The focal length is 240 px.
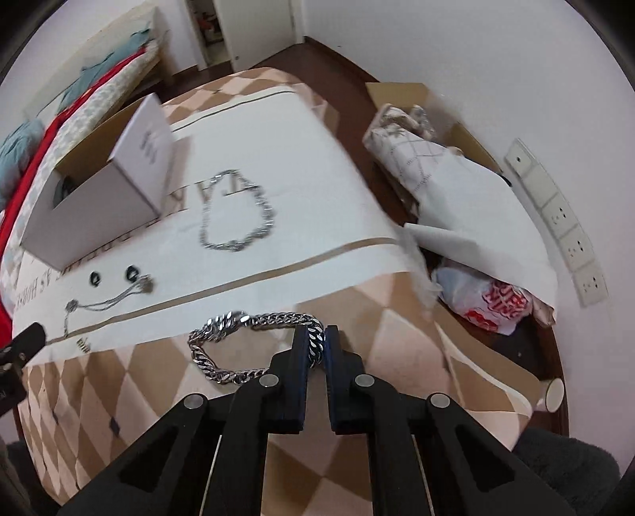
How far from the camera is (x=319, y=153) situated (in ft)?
0.61

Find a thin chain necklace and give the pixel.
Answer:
[107,302]

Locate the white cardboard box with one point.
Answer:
(99, 206)

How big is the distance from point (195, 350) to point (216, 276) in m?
0.05

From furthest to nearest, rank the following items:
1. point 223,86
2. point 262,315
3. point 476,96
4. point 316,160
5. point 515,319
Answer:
point 476,96 → point 515,319 → point 223,86 → point 316,160 → point 262,315

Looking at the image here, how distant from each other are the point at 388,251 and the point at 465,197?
1.476 ft

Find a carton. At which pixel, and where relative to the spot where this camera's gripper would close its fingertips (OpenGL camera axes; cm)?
(474,147), offset (46.0, 39.5, -40.9)

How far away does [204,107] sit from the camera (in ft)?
0.80

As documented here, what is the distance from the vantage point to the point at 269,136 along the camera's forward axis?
202mm

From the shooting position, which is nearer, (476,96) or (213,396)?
(213,396)

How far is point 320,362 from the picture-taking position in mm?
123

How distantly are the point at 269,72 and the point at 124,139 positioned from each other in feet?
0.86

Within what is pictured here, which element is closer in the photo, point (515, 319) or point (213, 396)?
point (213, 396)

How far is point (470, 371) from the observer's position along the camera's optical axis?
0.14 metres

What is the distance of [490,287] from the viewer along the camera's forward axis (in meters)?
0.42

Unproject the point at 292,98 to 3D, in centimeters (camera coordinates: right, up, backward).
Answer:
(-2.7, 19.7, -23.1)

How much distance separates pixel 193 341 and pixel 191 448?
95 millimetres

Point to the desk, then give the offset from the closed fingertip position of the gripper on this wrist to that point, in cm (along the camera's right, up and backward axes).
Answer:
[397,357], offset (4.2, -1.0, 1.0)

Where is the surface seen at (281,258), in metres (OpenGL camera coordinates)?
(-0.021, 0.007, -0.151)

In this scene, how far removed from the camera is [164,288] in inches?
5.86

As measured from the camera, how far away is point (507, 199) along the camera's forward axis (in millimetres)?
431
